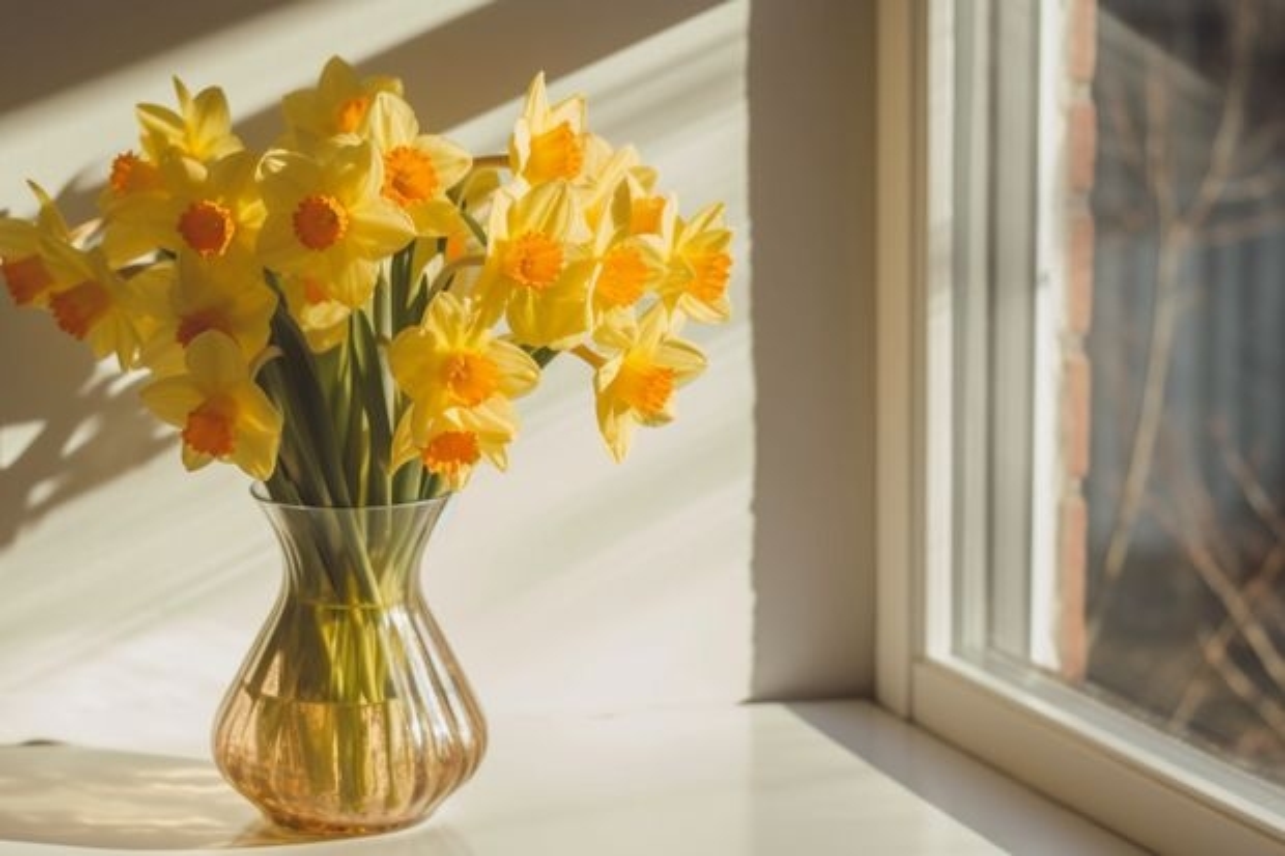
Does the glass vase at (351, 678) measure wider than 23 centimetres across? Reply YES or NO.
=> NO
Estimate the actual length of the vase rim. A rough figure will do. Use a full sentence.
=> A ruler laid along the vase rim would read about 11 centimetres.
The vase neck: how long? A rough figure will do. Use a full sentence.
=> From one end to the other, the vase neck is roughly 8 centimetres.
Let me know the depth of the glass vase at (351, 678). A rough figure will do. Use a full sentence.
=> The glass vase at (351, 678) appears at a camera distance of 139 centimetres.
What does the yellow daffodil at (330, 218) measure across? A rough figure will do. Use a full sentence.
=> The span of the yellow daffodil at (330, 218) from edge to edge is 8 centimetres.
